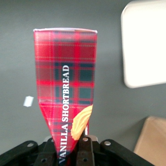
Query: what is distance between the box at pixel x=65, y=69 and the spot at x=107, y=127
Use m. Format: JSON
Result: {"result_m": 0.478}
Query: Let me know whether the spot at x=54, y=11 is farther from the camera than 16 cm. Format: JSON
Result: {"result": true}
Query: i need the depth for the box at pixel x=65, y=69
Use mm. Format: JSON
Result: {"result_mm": 87}
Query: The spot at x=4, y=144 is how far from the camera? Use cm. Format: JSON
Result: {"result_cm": 50.0}
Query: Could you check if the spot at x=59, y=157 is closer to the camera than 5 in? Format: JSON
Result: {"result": true}
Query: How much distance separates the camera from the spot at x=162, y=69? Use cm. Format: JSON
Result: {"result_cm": 47.1}
